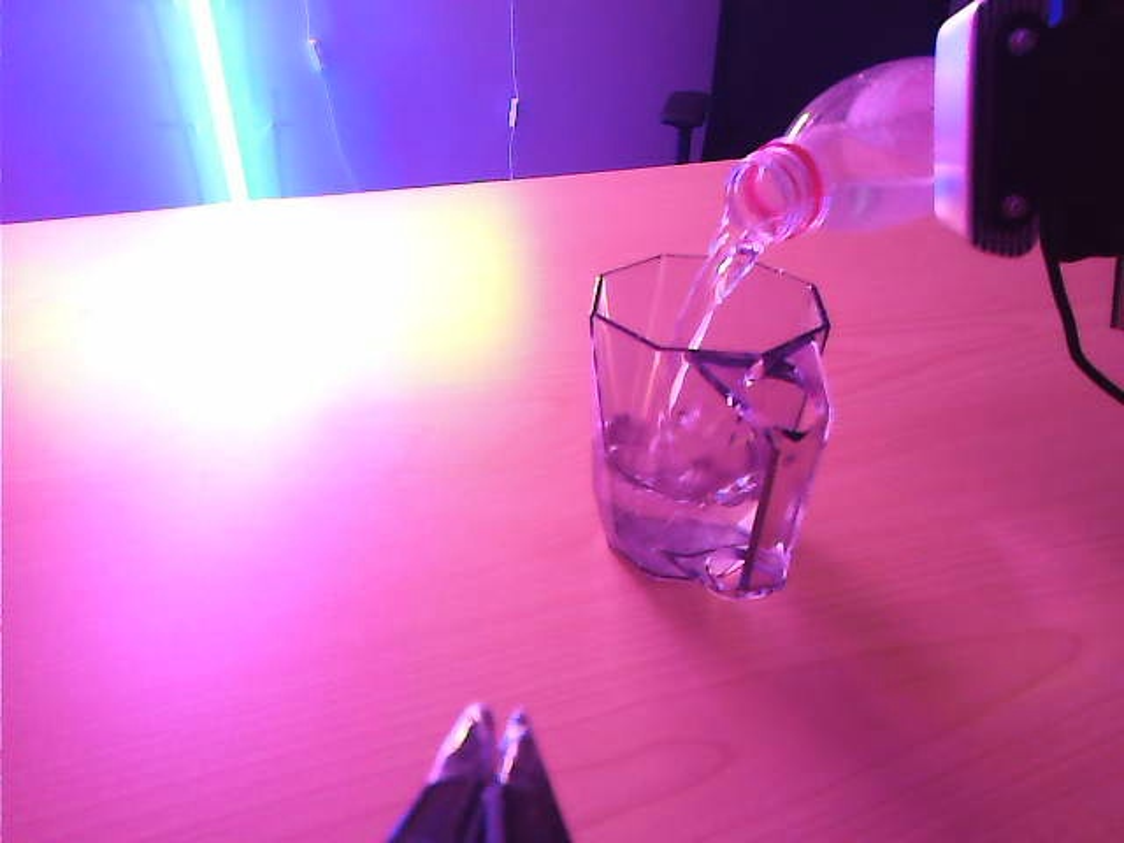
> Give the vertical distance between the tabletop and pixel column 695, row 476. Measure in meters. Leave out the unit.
0.060
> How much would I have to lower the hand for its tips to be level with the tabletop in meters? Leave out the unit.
0.131
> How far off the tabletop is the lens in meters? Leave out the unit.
0.215
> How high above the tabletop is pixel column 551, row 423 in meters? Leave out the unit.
0.000
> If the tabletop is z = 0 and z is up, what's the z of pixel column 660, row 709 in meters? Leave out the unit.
0.000
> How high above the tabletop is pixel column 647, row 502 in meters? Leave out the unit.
0.040
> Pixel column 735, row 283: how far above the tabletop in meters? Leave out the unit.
0.099
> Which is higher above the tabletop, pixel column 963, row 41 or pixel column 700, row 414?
pixel column 963, row 41
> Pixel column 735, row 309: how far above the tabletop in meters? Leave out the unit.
0.090
